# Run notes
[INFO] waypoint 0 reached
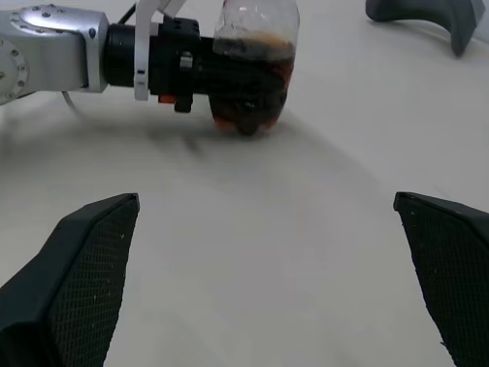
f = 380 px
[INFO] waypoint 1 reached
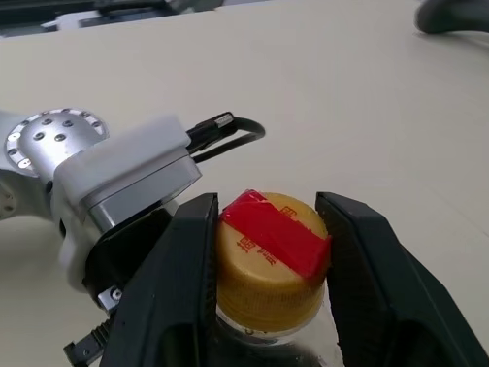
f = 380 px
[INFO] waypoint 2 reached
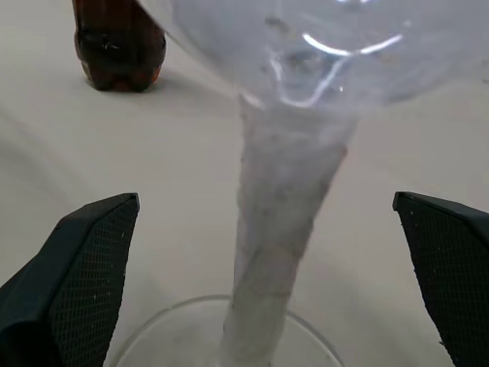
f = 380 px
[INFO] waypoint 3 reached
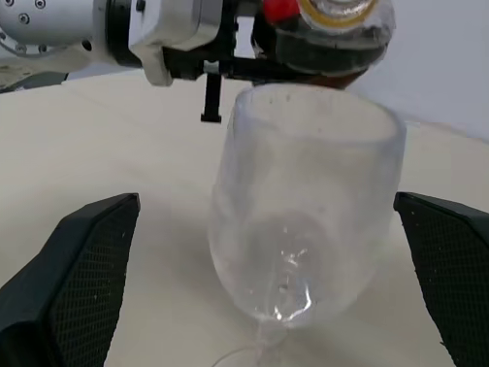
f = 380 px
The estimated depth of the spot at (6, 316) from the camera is 5.6 centimetres.
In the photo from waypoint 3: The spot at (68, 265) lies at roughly 6.4 centimetres from the camera.
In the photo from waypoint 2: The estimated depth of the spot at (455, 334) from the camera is 7.7 centimetres.
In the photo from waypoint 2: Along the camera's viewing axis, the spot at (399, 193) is 10.4 centimetres out.
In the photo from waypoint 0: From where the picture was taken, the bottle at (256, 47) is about 29.2 centimetres away.
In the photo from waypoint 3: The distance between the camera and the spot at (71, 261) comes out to 6.5 centimetres.
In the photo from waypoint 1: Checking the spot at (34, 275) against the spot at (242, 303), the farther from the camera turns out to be the spot at (34, 275).
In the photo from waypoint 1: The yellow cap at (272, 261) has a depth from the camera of 8.2 centimetres.
